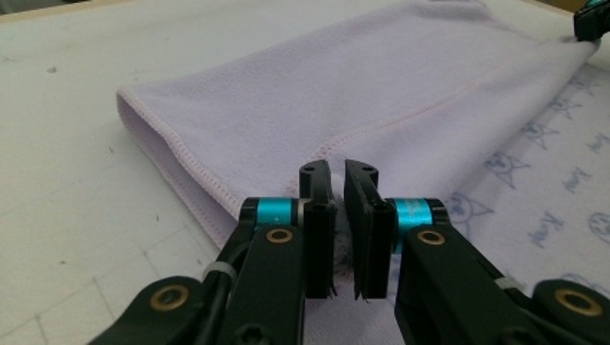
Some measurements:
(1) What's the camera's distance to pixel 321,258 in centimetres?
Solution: 8.1
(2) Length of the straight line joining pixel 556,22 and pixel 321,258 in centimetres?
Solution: 47.2
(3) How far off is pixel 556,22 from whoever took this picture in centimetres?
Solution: 37.9
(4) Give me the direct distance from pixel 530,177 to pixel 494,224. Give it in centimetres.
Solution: 5.3
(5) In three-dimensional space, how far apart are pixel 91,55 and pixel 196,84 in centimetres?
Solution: 9.9
